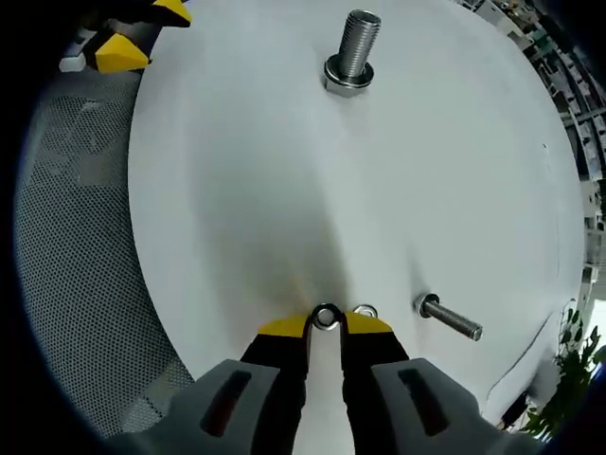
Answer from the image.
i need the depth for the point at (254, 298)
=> About 12.1cm from the camera.
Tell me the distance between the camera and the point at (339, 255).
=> It's 12.5cm away.
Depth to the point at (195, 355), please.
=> About 11.6cm from the camera.
